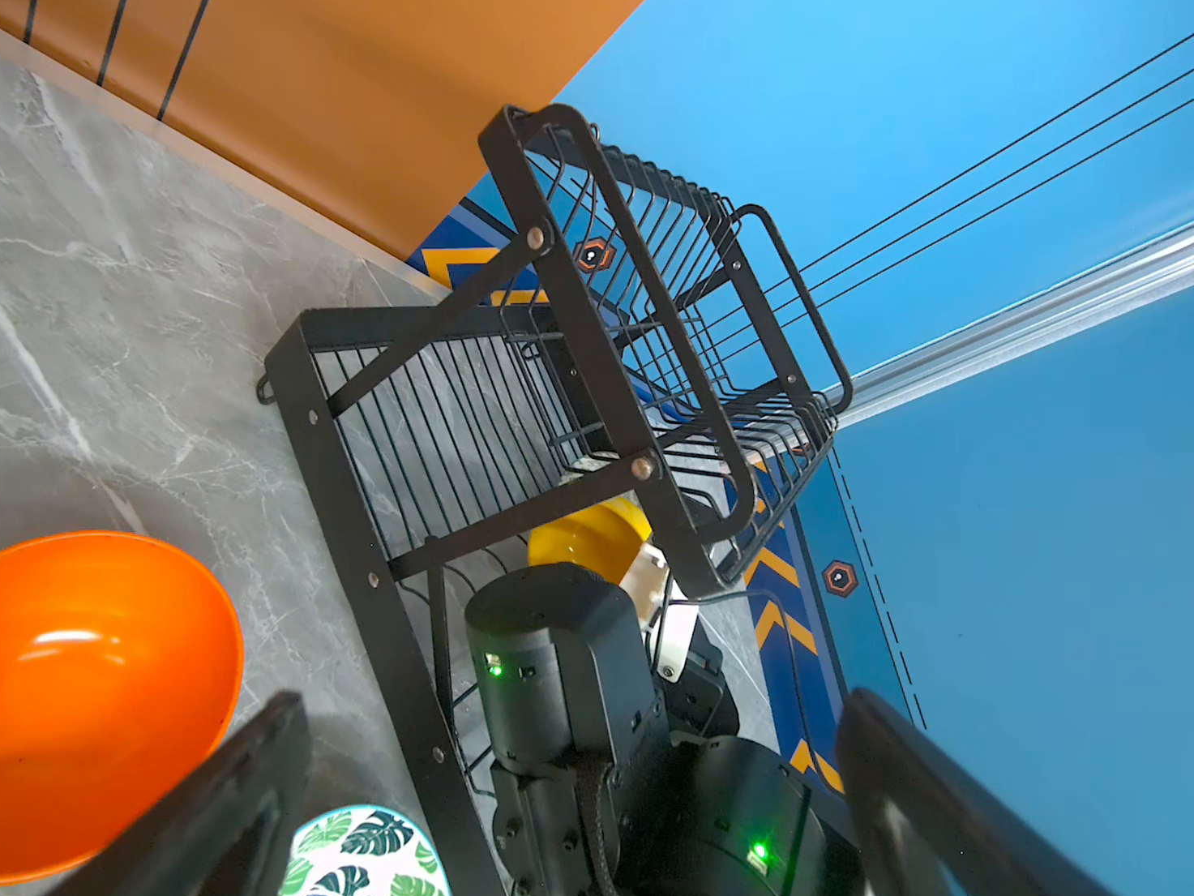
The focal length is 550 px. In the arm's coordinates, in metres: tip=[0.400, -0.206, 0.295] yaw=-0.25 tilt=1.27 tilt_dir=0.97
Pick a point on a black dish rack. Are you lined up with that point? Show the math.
Black dish rack: at (476, 414)
Where the gripper would land if lowered straight down: (124, 801)
Gap right in the image: about 0.147 m
Gap up in the image: about 0.276 m
Image right, in the arm's axes = (cos(yaw), sin(yaw)) = (cos(-0.25), sin(-0.25)) = (0.969, -0.247)
Image up, in the arm's axes = (-sin(yaw), cos(yaw)) = (0.247, 0.969)
Move = gap right * image right + gap up * image up = 0.147 * (0.969, -0.247) + 0.276 * (0.247, 0.969) = (0.211, 0.231) m
New position = tip + move = (0.400, -0.206) + (0.211, 0.231) = (0.611, 0.025) m
Length of the move = sqrt(0.211^2 + 0.231^2) = 0.313 m
Lined up (within 0.02 m)? 0.313 >= 0.02, so no
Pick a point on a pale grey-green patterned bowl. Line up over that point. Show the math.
Pale grey-green patterned bowl: at (362, 857)
Where the gripper would land if lowered straight down: (124, 801)
Gap right in the image: about 0.107 m
Gap up in the image: about -0.019 m
Image right, in the arm's axes = (cos(yaw), sin(yaw)) = (cos(-0.25), sin(-0.25)) = (0.969, -0.247)
Image up, in the arm's axes = (-sin(yaw), cos(yaw)) = (0.247, 0.969)
Move = gap right * image right + gap up * image up = 0.107 * (0.969, -0.247) + (-0.019) * (0.247, 0.969) = (0.099, -0.045) m
New position = tip + move = (0.400, -0.206) + (0.099, -0.045) = (0.499, -0.251) m
Length of the move = sqrt(0.099^2 + (-0.045)^2) = 0.109 m
Lined up already (within 0.02 m)? 0.109 >= 0.02, so no
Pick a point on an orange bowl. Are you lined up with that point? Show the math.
Orange bowl: at (43, 695)
Where the gripper would land if lowered straight down: (124, 801)
Gap right in the image: about -0.046 m
Gap up in the image: about 0.033 m
Image right, in the arm's axes = (cos(yaw), sin(yaw)) = (cos(-0.25), sin(-0.25)) = (0.969, -0.247)
Image up, in the arm's axes = (-sin(yaw), cos(yaw)) = (0.247, 0.969)
Move = gap right * image right + gap up * image up = -0.046 * (0.969, -0.247) + 0.033 * (0.247, 0.969) = (-0.036, 0.043) m
New position = tip + move = (0.400, -0.206) + (-0.036, 0.043) = (0.364, -0.163) m
Length of the move = sqrt((-0.036)^2 + 0.043^2) = 0.056 m
Lined up (within 0.02 m)? 0.056 >= 0.02, so no
